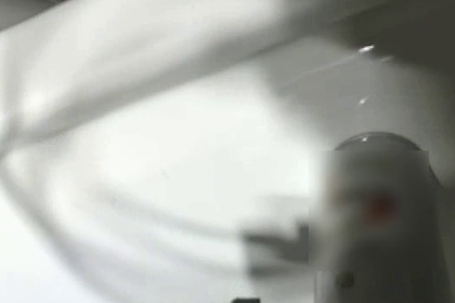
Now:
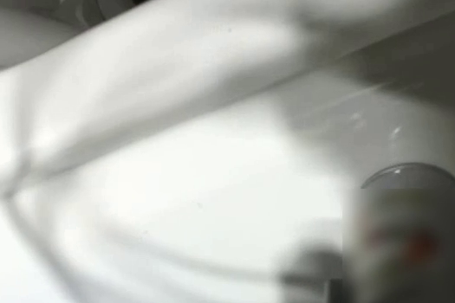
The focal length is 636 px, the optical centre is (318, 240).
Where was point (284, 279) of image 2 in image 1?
[249, 240]
